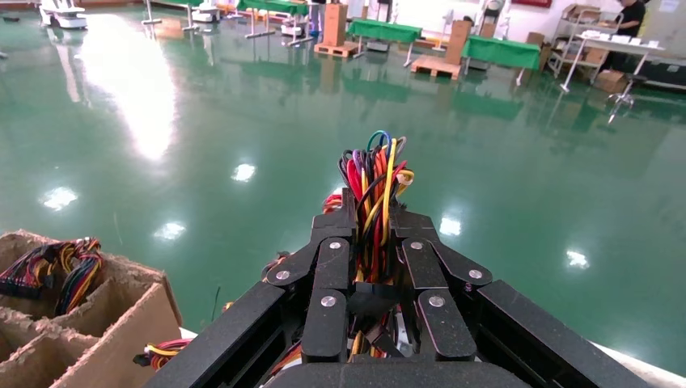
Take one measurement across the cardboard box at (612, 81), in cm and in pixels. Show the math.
True size ≈ 45.3 cm
Endpoints: (597, 75), (625, 87)
Size in pixels = √((625 - 597)² + (87 - 75)²) = 30 px
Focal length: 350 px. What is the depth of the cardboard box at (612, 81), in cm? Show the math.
Depth = focal length · true size / size in pixels = 350 · 45.3 / 30 = 528.5 cm
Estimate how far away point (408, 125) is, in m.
3.677
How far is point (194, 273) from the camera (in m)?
1.709
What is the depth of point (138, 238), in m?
1.863
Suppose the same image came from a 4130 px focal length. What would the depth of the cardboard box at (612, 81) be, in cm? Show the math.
Depth = focal length · true size / size in pixels = 4130 · 45.3 / 30 = 6236.3 cm
